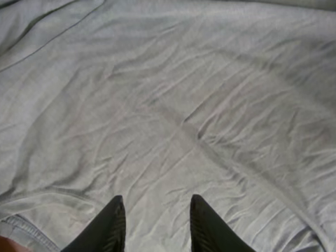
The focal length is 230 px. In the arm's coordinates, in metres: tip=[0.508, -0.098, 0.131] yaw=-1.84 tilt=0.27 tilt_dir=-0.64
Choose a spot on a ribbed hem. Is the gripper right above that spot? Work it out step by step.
Ribbed hem: pixel (18, 225)
Going straight down, the gripper lands at: (145, 132)
Gap right in the picture ~ -0.132 m
Gap up in the picture ~ -0.097 m
Picture right, in the arm's axes = (cos(yaw), sin(yaw)) = (cos(-1.84), sin(-1.84)) = (-0.266, -0.964)
Picture up, in the arm's axes = (-sin(yaw), cos(yaw)) = (0.964, -0.266)
Move = gap right * picture right + gap up * picture up = -0.132 * (-0.266, -0.964) + (-0.097) * (0.964, -0.266) = (-0.058, 0.153) m
Goal = tip + move = (0.508, -0.098) + (-0.058, 0.153) = (0.450, 0.055) m
Distance to move = sqrt((-0.058)**2 + 0.153**2) = 0.164 m
Lined up (within 0.02 m)? 0.164 >= 0.02, so no
